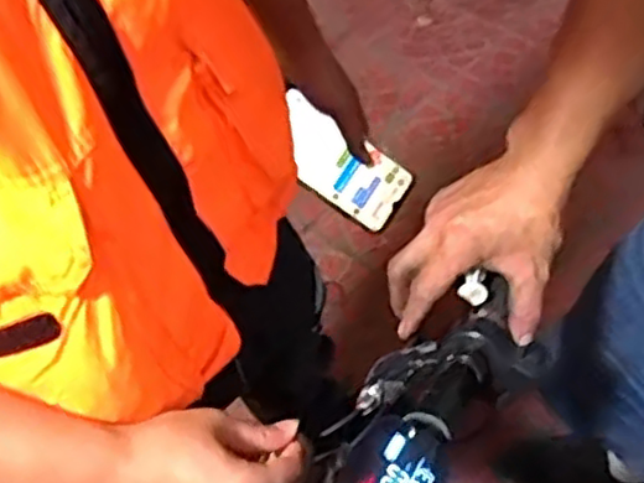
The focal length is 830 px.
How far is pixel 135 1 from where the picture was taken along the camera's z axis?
42.2 centimetres

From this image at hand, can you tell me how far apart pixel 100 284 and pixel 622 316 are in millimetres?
472

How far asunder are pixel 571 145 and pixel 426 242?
0.123 meters

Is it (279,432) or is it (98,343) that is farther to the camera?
(279,432)

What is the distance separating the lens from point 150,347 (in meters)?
0.480

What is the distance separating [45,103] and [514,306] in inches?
13.48

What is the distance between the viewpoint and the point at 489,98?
1914mm

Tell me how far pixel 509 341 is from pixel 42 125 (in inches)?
13.41

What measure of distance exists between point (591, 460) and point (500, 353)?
2.380ft

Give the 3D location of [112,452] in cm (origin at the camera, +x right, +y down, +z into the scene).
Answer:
(-11.3, 11.5, 44.2)

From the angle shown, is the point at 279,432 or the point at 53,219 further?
the point at 279,432

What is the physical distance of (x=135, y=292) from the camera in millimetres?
462

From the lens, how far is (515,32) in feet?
6.566

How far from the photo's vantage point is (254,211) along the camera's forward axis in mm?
574

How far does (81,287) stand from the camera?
43.0 centimetres

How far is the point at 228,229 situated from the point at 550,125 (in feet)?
0.761

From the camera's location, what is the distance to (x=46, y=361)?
441mm

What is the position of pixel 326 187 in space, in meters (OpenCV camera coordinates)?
(0.005, -0.052, 0.832)

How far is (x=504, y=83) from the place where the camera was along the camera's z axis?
1926 mm

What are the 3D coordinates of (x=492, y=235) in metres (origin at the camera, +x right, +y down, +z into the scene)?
(0.123, -0.003, 0.592)
